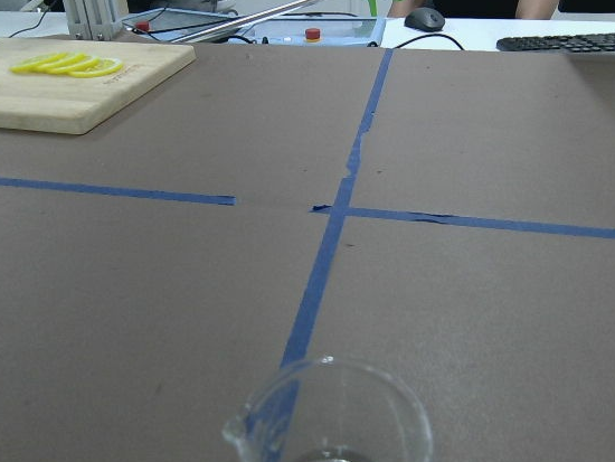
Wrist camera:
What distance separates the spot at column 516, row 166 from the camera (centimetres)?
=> 38.3
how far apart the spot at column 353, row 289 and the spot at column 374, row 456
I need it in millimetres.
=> 95
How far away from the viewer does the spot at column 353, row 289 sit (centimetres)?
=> 27.2
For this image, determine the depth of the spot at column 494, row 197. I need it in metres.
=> 0.346
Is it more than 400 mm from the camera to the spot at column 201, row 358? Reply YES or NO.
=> NO.
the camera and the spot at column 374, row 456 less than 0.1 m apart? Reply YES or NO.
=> NO.
